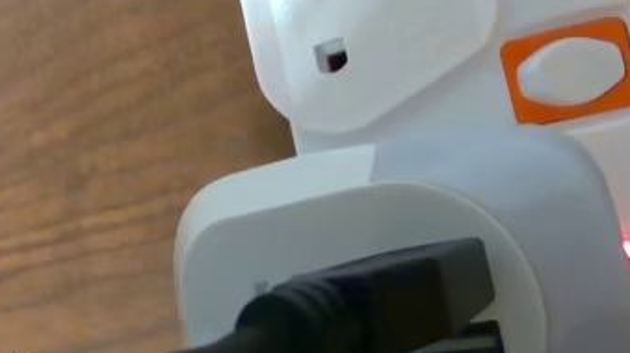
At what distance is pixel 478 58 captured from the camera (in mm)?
104

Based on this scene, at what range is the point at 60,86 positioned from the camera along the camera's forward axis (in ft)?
0.590

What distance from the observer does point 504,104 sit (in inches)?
4.09

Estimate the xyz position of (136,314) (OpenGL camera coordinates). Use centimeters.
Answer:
(-5.1, -3.9, -16.9)

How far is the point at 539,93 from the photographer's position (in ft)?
0.336

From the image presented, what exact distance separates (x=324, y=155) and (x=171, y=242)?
0.281ft

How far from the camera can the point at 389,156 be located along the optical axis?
8.5 cm

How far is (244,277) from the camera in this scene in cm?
8.8

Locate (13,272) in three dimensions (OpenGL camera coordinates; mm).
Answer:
(-96, -30, -189)

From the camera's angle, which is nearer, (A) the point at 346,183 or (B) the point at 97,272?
(A) the point at 346,183

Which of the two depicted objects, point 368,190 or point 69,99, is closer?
point 368,190

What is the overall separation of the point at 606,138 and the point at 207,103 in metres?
0.097

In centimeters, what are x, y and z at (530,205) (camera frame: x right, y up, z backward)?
(2.6, -0.4, -7.4)

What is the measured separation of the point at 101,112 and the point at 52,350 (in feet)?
0.245

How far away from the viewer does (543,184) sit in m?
0.075

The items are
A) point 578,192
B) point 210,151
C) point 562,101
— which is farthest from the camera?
point 210,151

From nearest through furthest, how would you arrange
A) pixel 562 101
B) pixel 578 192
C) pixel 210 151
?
pixel 578 192 < pixel 562 101 < pixel 210 151

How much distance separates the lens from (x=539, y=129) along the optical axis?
0.082 meters

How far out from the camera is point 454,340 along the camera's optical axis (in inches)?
3.00

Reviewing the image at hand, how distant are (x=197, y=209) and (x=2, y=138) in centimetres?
12.5

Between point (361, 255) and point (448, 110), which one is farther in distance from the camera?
point (448, 110)

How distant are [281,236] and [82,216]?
111 mm

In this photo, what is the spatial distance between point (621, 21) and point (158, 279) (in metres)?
0.127
